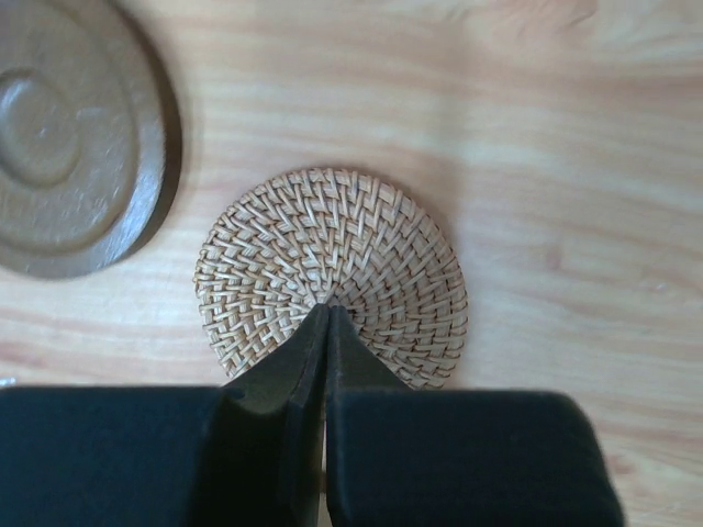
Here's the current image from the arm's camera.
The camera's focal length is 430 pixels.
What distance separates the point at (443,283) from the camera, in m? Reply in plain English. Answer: The distance from the camera to the point at (443,283) is 0.145 meters.
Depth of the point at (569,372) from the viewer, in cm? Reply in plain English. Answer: The camera is separated from the point at (569,372) by 15.0 centimeters.
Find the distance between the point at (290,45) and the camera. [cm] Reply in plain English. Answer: In camera coordinates, the point at (290,45) has a depth of 13.8 centimeters.
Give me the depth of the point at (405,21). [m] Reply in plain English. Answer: The depth of the point at (405,21) is 0.131 meters.
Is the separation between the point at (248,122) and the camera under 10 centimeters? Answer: nope
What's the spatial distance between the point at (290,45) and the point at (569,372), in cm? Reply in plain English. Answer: distance from the point at (290,45) to the point at (569,372) is roughly 14.7 centimeters
